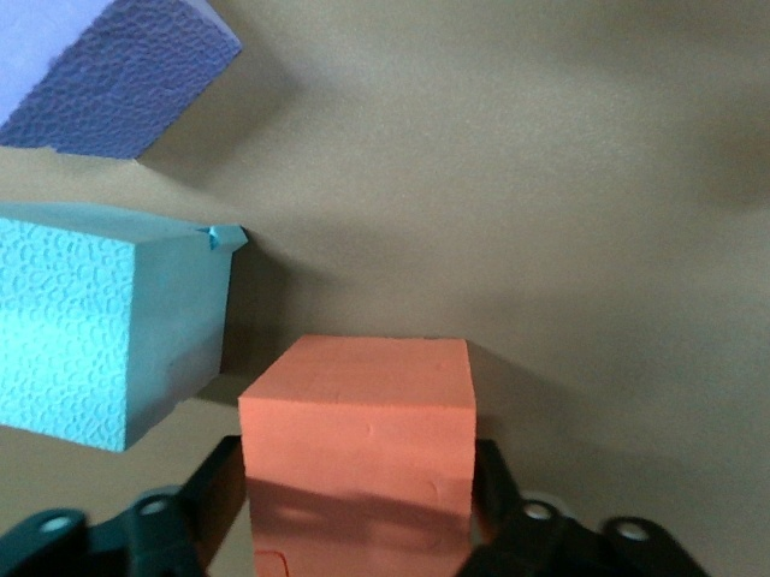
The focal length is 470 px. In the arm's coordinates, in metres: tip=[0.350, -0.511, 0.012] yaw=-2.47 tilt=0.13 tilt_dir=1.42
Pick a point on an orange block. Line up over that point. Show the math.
Orange block: at (356, 446)
Spot straight below the gripper: (359, 469)
Offset right in the picture ≈ 0.007 m
Offset up in the picture ≈ 0.031 m
Picture right, in the arm's axes = (cos(yaw), sin(yaw)) = (cos(-2.47), sin(-2.47)) = (-0.783, -0.622)
Picture up, in the arm's axes = (-sin(yaw), cos(yaw)) = (0.622, -0.783)
Move = offset right * picture right + offset up * picture up = 0.007 * (-0.783, -0.622) + 0.031 * (0.622, -0.783) = (0.014, -0.029) m
New position = tip + move = (0.350, -0.511) + (0.014, -0.029) = (0.364, -0.540) m
Length of the move = sqrt(0.014^2 + (-0.029)^2) = 0.032 m
Already lined up (within 0.02 m)? 0.032 >= 0.02, so no
